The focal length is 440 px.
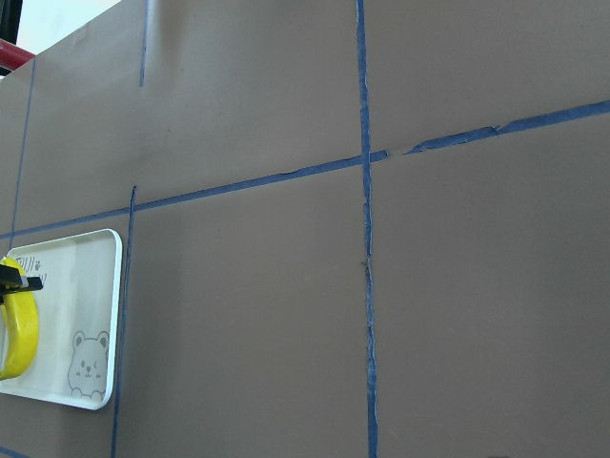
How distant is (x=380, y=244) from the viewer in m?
0.43

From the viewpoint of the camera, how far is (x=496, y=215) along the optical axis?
0.38 m

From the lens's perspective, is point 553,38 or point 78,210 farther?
point 78,210

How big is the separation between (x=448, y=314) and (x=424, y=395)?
0.244ft

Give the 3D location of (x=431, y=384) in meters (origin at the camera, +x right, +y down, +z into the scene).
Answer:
(0.110, 0.137, 0.387)

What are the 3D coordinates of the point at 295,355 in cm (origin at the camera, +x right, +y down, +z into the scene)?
(-1.1, 13.6, 47.0)

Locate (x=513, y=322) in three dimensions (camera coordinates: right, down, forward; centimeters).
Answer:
(16.8, 7.7, 35.8)

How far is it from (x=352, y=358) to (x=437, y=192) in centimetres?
18.0

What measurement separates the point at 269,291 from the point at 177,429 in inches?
8.65

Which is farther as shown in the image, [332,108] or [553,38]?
[332,108]

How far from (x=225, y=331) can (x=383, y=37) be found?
1.247ft

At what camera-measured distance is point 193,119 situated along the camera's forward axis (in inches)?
24.83

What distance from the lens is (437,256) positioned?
402 mm

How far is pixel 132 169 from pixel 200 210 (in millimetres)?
182

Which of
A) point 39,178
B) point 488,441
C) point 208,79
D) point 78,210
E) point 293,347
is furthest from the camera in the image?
point 39,178

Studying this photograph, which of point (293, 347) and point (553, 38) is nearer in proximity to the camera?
point (553, 38)

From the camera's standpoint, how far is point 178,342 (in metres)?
0.57

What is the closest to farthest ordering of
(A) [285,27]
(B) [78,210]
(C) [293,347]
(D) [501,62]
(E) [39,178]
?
(D) [501,62], (C) [293,347], (A) [285,27], (B) [78,210], (E) [39,178]

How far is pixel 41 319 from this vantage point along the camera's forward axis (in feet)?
2.55

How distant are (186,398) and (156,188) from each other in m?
0.30

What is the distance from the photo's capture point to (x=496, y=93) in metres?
0.40

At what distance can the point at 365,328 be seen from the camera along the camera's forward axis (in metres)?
0.43

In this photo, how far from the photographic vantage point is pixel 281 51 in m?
0.56
